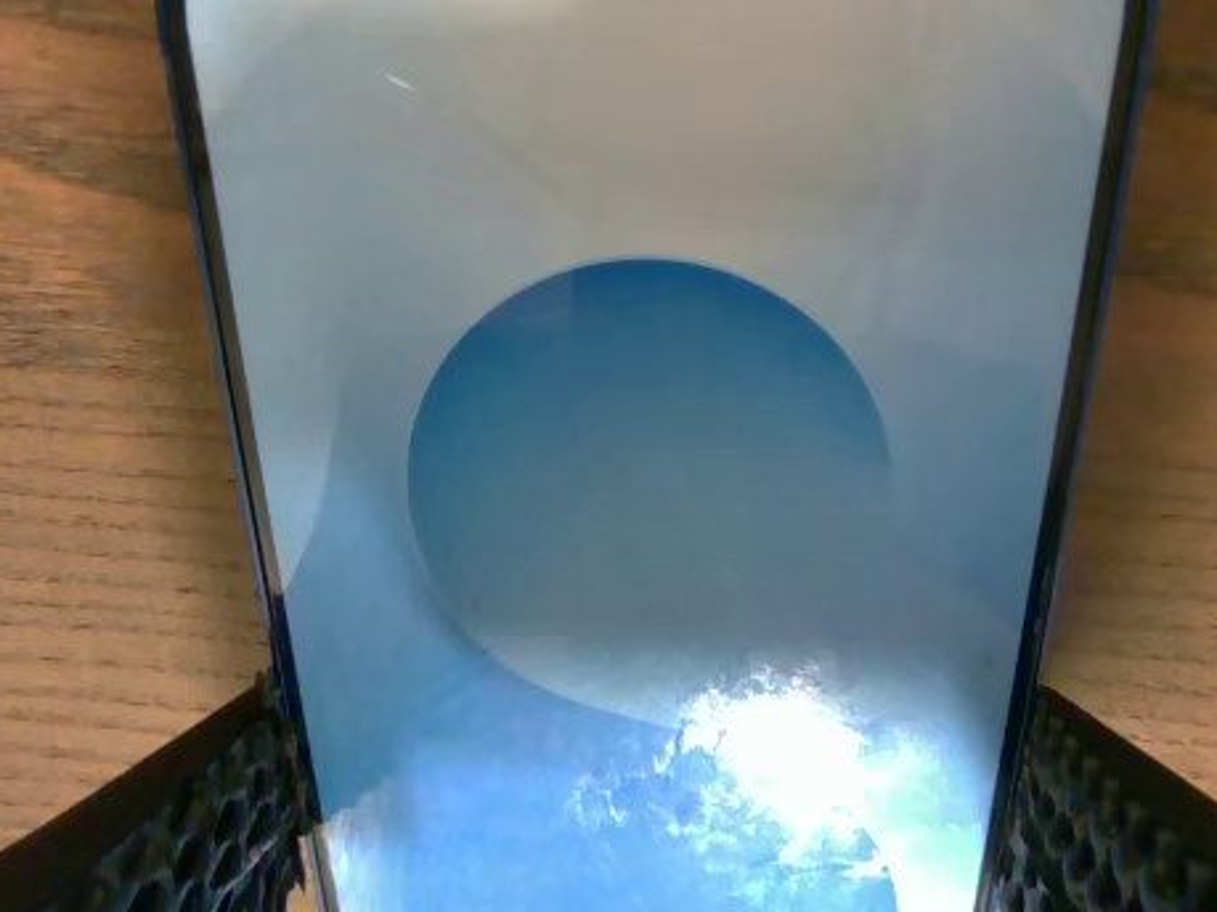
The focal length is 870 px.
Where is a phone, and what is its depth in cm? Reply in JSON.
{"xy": [656, 218], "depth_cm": 6.9}
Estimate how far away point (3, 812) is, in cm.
10.2
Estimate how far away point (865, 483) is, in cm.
7.6
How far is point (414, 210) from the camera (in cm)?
6.9
